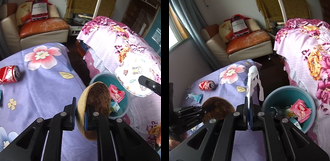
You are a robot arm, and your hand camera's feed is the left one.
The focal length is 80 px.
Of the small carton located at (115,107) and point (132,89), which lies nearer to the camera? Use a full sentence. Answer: Of the small carton located at (115,107) and point (132,89), the lower depth value goes to point (132,89).
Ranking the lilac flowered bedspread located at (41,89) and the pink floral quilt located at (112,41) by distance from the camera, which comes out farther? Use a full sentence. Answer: Between the lilac flowered bedspread located at (41,89) and the pink floral quilt located at (112,41), the object deeper in the scene is the pink floral quilt.
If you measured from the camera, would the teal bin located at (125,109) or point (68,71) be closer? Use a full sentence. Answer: Of the teal bin located at (125,109) and point (68,71), the camera is closer to point (68,71).
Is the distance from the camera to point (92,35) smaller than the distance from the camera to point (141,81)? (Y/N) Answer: N
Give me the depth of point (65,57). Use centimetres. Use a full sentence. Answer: Relative to the camera, point (65,57) sits at a depth of 31.5cm.
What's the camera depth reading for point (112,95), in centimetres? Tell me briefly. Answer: The distance from the camera to point (112,95) is 40.4cm.
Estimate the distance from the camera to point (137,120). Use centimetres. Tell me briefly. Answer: The distance from the camera to point (137,120) is 36.1cm.
